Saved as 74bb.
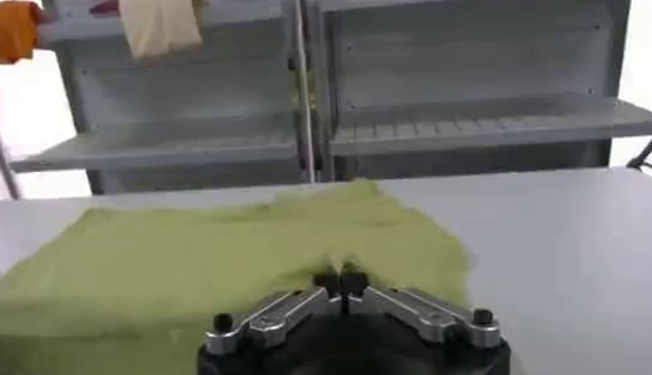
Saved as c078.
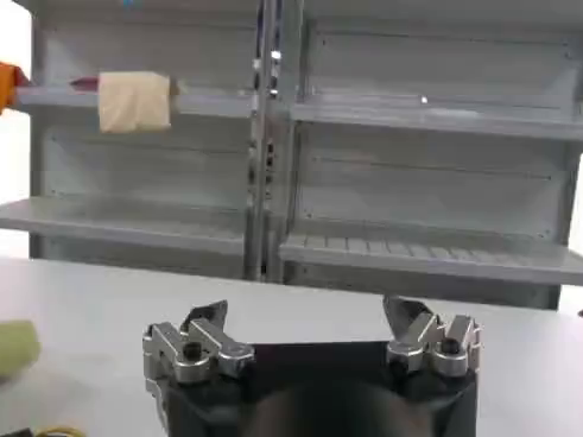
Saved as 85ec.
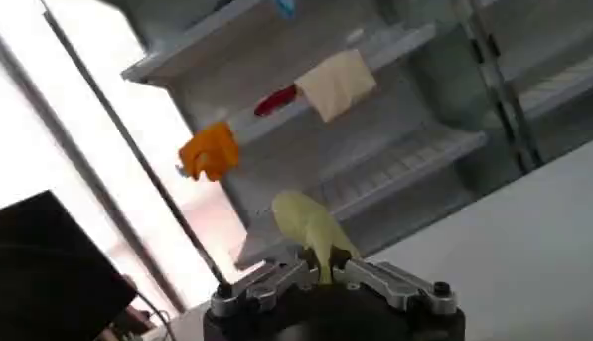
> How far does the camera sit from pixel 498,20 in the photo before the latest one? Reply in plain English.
The depth of pixel 498,20 in the photo before the latest one is 120.6 cm.
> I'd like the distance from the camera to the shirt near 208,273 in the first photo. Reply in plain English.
In camera coordinates, the shirt near 208,273 in the first photo has a depth of 42.6 cm.
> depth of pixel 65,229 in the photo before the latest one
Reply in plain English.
The distance between the lens and pixel 65,229 in the photo before the latest one is 111.9 cm.
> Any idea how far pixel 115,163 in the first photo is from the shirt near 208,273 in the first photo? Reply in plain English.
From pixel 115,163 in the first photo to the shirt near 208,273 in the first photo it is 90.6 cm.
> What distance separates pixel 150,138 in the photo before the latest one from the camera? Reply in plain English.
The camera is separated from pixel 150,138 in the photo before the latest one by 143.9 cm.
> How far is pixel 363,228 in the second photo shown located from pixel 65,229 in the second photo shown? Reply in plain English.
The 3D distance between pixel 363,228 in the second photo shown and pixel 65,229 in the second photo shown comes to 90.6 cm.
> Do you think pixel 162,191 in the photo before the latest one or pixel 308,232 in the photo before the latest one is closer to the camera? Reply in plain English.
Comparing pixel 162,191 in the photo before the latest one and pixel 308,232 in the photo before the latest one, the smaller distance from the camera belongs to pixel 308,232 in the photo before the latest one.
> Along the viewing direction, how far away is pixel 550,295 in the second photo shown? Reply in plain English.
Judging by eye, pixel 550,295 in the second photo shown is 132.5 cm from the camera.
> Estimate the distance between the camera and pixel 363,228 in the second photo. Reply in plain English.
The estimated depth of pixel 363,228 in the second photo from the camera is 132.3 cm.
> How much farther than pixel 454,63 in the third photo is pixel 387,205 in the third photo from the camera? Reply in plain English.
Relative to the camera, pixel 387,205 in the third photo is deeper than pixel 454,63 in the third photo by 42.3 cm.
